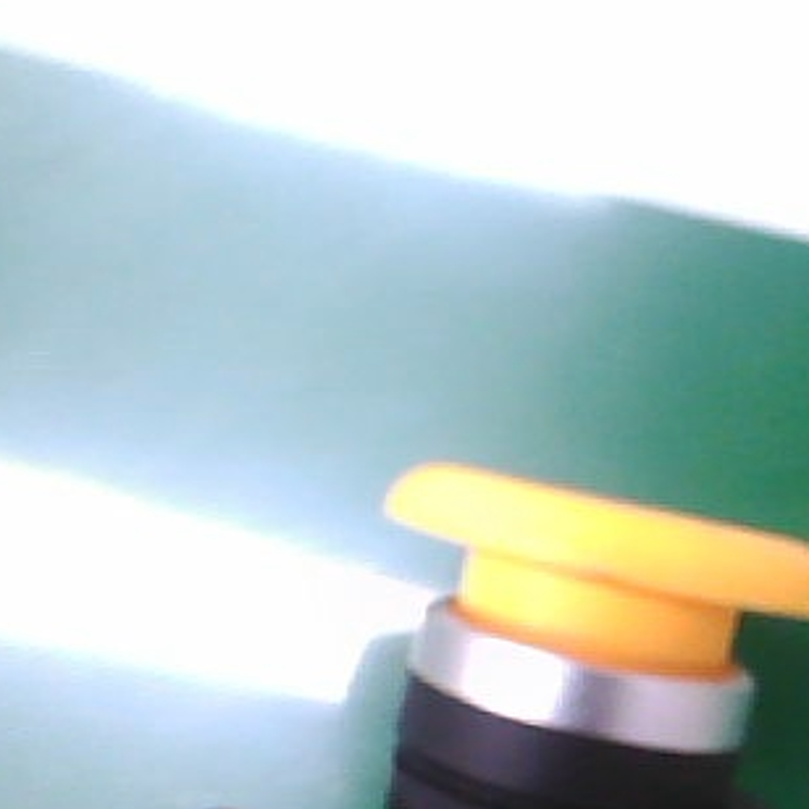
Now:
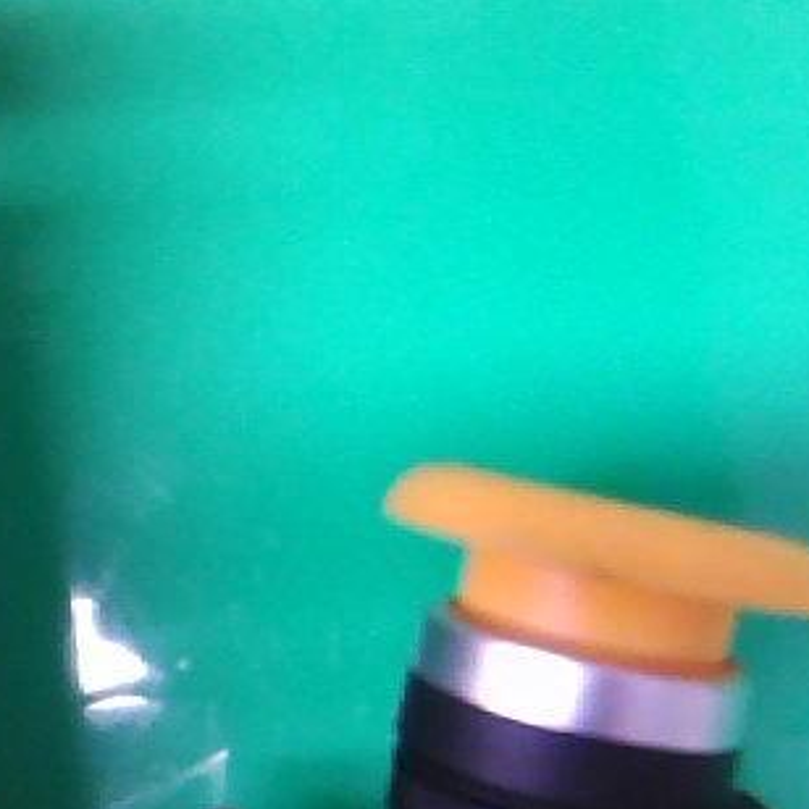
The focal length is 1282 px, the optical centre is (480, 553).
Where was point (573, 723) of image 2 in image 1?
moved
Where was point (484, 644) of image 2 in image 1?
moved
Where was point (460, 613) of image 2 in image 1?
moved
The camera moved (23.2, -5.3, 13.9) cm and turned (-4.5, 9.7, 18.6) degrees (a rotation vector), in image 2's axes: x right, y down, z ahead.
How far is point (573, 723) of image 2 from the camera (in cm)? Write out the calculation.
Match in image 1: it moved, so can't triangulate
Depth ≈ 9.8 cm
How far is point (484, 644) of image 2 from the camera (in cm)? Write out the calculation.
Match in image 1: it moved, so can't triangulate
Depth ≈ 10.1 cm
